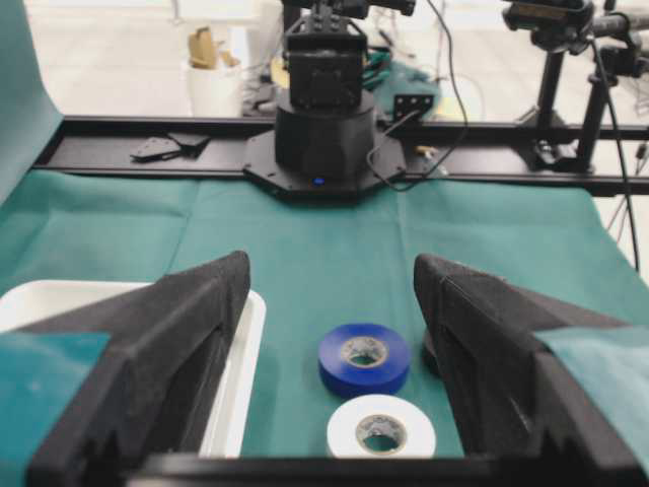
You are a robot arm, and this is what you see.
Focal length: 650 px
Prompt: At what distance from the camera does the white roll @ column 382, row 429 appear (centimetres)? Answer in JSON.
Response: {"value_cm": 47}

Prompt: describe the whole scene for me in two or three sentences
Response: a table covered with a green cloth has a blue roll of tape and a white roll of tape on it, with a white tray on the left and a dark round object partly hidden on the right. two dark gripper fingers with teal parts reach in from the sides. behind the table there's a black robot base on a metal rail, plus some cables and a white bin.

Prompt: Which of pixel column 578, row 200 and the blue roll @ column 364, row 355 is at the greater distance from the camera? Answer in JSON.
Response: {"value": "pixel column 578, row 200"}

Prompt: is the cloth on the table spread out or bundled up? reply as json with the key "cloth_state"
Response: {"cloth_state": "spread out"}

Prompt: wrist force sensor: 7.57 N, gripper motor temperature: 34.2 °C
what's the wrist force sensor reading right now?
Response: the wrist force sensor reads 7.57 N.

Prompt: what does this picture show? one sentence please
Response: it shows a robot gripper's view of a cloth-covered table with rolls of tape and a tray, and a black robot base at the far edge.

